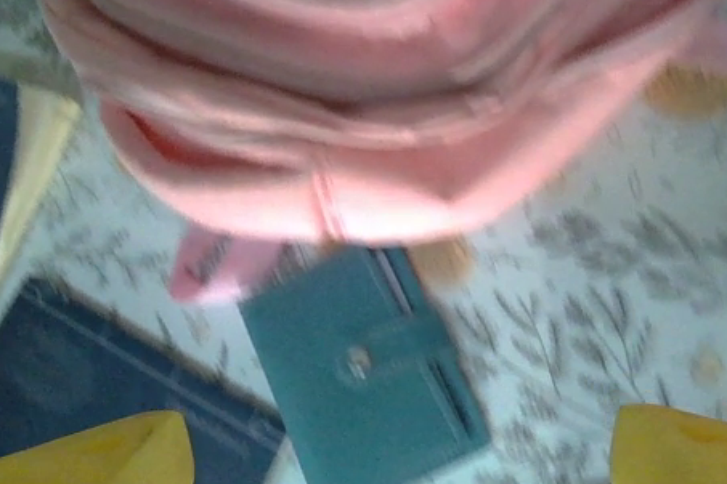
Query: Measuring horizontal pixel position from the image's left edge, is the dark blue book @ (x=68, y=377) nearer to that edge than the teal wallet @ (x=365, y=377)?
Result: Yes
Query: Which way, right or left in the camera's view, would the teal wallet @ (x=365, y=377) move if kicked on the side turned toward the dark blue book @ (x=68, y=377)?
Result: Right
